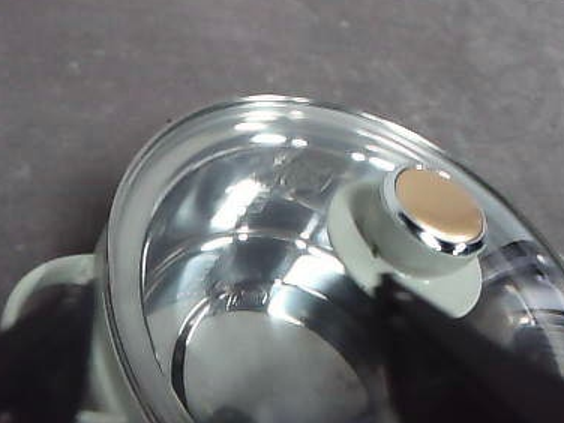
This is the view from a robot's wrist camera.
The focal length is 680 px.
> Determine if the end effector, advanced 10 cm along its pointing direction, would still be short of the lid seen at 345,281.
yes
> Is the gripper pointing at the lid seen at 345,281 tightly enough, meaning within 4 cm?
no
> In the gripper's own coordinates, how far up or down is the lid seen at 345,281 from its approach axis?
7.2 cm down
